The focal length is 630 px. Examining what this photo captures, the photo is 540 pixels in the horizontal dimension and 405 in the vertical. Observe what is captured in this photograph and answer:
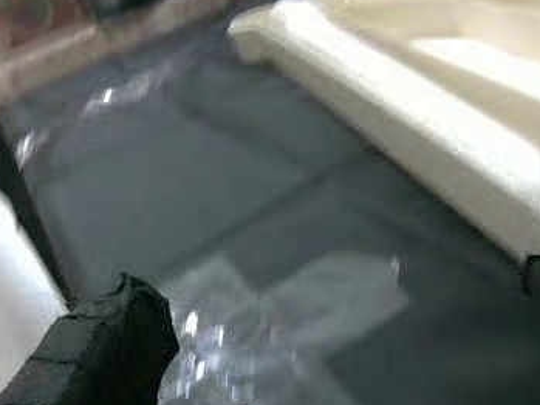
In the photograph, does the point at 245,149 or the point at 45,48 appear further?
the point at 45,48

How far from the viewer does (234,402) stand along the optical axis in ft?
0.756

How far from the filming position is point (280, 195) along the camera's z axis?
1.131ft

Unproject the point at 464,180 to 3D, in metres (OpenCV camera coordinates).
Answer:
(0.082, -0.009, 0.259)

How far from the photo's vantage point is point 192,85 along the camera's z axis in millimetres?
555

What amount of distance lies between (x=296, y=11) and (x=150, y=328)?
1.452 feet

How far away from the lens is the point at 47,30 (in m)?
1.007

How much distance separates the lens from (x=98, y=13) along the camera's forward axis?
3.285 ft

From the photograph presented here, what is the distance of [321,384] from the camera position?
0.730 ft

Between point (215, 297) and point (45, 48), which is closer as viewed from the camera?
point (215, 297)

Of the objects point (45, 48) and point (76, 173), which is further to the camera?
point (45, 48)

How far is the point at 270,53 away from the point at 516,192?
34.6 centimetres

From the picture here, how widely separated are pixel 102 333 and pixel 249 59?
1.653ft

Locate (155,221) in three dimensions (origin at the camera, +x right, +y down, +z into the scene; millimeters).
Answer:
(-66, 11, 370)

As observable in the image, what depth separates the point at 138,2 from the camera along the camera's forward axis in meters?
1.035

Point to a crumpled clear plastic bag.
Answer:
[271,350]

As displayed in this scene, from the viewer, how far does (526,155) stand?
0.240 m

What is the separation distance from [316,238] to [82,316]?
21.8cm
